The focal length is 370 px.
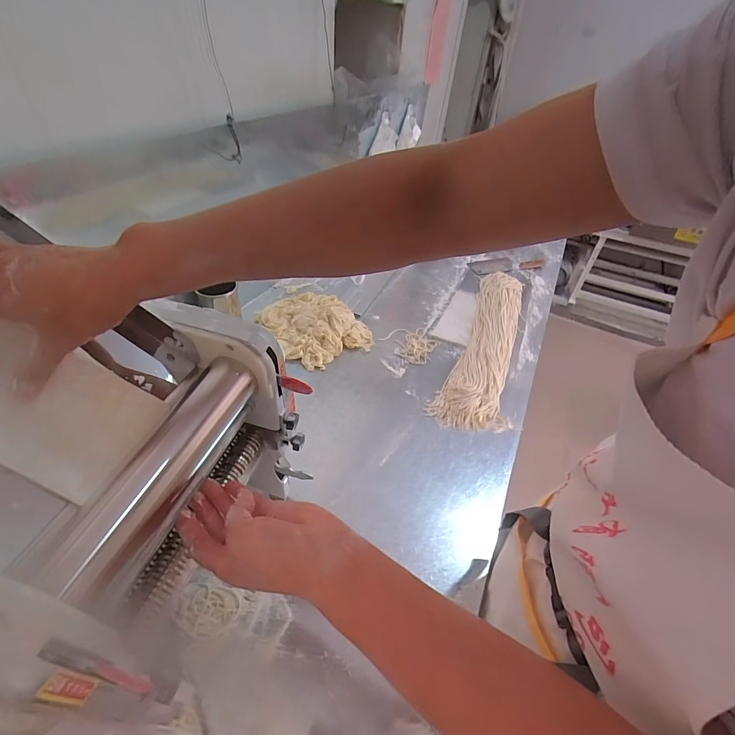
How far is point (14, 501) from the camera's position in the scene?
0.966ft

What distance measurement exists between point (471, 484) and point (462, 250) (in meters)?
0.54

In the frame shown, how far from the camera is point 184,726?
1.434ft

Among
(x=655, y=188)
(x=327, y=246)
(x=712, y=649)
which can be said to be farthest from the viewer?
(x=327, y=246)

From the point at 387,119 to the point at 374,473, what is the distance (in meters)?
1.35

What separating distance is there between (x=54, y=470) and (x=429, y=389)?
0.72 meters

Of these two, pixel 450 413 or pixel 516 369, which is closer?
pixel 450 413

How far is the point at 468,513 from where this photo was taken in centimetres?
68.5

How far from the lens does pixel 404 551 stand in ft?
2.00

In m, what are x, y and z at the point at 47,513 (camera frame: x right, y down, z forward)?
(-0.256, 0.117, 0.299)

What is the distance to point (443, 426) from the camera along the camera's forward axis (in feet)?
2.69

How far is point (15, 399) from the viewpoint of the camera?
1.033 ft

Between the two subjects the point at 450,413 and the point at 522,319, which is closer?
the point at 450,413

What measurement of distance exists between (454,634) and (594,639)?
0.13 metres

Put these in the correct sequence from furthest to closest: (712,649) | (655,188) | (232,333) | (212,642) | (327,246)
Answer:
(212,642), (232,333), (327,246), (655,188), (712,649)

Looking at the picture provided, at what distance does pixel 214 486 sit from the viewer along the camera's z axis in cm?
40.0

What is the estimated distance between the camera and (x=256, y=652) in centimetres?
49.7

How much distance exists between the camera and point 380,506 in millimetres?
659

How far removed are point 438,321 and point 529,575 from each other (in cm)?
79.4

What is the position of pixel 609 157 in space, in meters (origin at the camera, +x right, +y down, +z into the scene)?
(0.138, -0.119, 0.212)

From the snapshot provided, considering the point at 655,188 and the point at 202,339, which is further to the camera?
the point at 202,339

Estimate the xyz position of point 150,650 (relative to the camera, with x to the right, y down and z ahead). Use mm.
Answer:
(-278, 362, 477)

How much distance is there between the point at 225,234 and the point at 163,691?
0.54 meters
